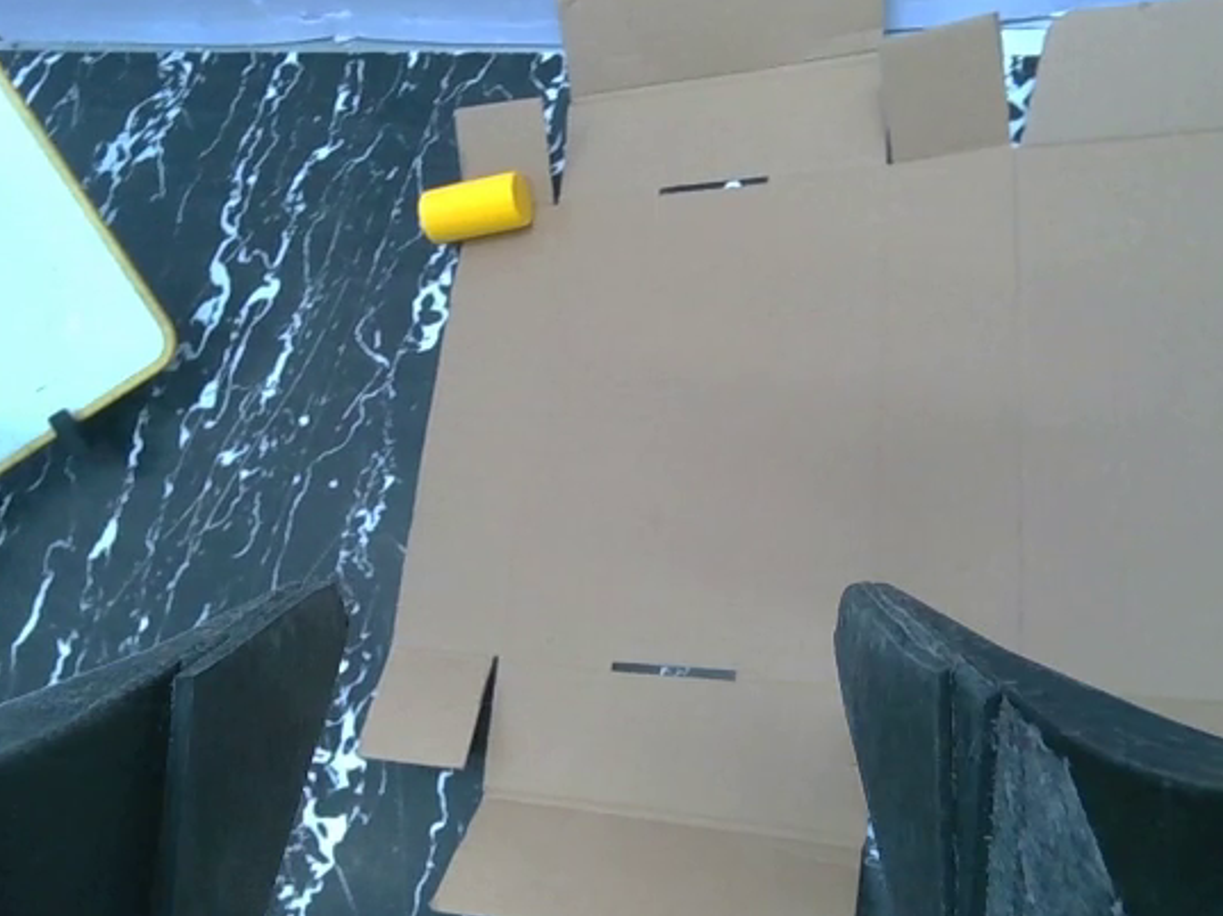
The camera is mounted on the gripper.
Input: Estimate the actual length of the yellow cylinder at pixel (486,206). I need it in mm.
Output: Around 64 mm.
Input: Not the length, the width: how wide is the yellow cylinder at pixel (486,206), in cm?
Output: Around 3.0 cm.
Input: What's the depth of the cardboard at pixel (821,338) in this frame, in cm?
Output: Around 43.6 cm.
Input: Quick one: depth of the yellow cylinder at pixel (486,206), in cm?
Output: Around 49.2 cm.
